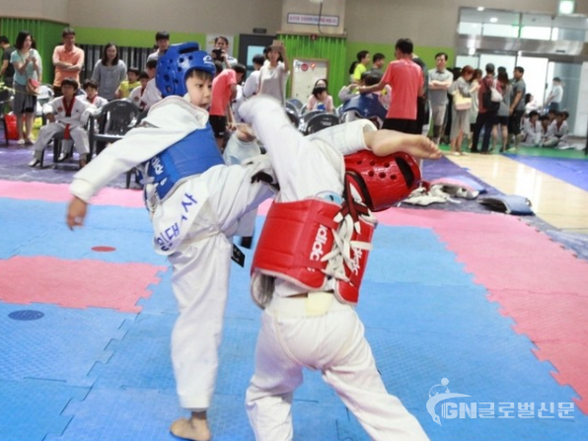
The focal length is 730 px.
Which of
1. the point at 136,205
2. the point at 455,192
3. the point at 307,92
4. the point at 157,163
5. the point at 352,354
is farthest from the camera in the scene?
the point at 307,92

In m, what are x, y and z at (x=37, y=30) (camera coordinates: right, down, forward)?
(-5.90, -4.39, 16.90)

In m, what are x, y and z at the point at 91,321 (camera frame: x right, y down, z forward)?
(-1.14, 0.57, 4.12)

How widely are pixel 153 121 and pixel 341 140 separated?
32.6 inches

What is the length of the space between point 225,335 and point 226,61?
6.47m

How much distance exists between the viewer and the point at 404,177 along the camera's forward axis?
2336 millimetres

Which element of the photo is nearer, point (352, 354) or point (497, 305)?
point (352, 354)

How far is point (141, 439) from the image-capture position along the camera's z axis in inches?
115

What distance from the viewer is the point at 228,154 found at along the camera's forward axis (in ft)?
9.90

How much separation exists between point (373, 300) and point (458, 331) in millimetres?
663

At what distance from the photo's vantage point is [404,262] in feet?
19.0

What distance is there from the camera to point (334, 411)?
10.7 feet

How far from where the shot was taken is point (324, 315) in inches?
88.3

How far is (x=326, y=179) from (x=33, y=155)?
8.72m

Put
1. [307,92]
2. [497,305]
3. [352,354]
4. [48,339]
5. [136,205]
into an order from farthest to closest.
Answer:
[307,92]
[136,205]
[497,305]
[48,339]
[352,354]

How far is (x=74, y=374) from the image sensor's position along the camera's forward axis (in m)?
3.42

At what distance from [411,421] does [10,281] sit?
3.31m

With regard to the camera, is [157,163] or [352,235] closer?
[352,235]

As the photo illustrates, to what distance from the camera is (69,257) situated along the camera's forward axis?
17.6 feet

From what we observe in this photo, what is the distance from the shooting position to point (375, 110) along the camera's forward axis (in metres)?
9.54

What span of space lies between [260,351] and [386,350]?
1722 mm

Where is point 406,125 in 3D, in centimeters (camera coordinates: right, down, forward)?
(132, -111, 859)

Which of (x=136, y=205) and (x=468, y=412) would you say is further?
(x=136, y=205)
